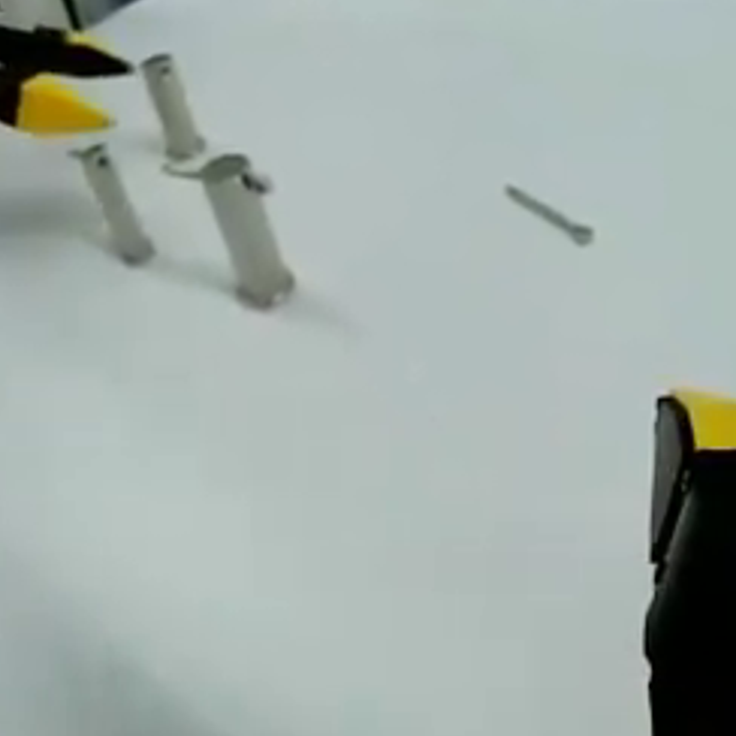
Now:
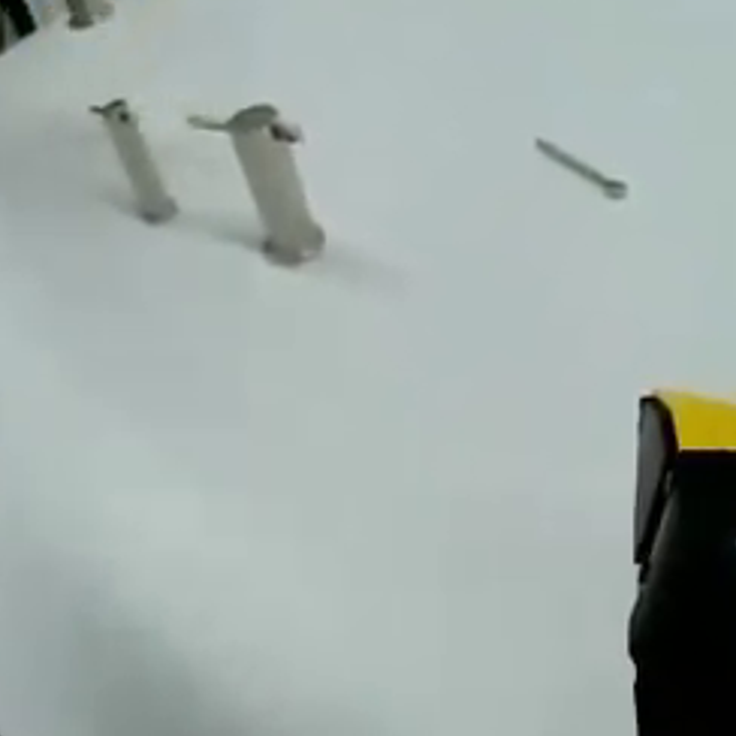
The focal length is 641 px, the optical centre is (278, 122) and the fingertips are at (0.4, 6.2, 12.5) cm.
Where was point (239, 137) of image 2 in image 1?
[212, 185]
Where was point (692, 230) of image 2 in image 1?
[660, 270]
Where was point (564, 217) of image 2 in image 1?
[533, 260]
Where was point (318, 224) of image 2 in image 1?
[289, 271]
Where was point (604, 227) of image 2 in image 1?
[573, 268]
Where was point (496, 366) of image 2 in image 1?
[463, 407]
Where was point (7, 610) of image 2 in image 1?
out of view
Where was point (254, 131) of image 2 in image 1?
[227, 179]
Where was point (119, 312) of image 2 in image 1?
[96, 352]
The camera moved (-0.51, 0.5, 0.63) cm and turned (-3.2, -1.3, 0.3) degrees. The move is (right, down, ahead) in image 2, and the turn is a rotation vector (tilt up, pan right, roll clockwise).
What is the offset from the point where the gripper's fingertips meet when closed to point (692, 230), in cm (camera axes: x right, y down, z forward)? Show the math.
Match in image 1: (660, 270)
Lens distortion: too large to triangulate
Depth ~ 20.6 cm
Right of the camera ~ 15.8 cm
Down from the camera ~ 4.1 cm
Offset = (right, down, depth) - fingertips = (15.8, 4.1, 20.6) - (0.4, 6.2, 12.5) = (15.4, -2.1, 8.1) cm
If I closed now, would that point be between the fingertips? no
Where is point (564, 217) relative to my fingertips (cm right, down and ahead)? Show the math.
Match in image 1: (533, 260)
Lens distortion: too large to triangulate
Depth ~ 23.6 cm
Right of the camera ~ 11.4 cm
Down from the camera ~ 3.8 cm
Offset = (right, down, depth) - fingertips = (11.4, 3.8, 23.6) - (0.4, 6.2, 12.5) = (11.0, -2.4, 11.1) cm
If I closed now, would that point be between the fingertips? no
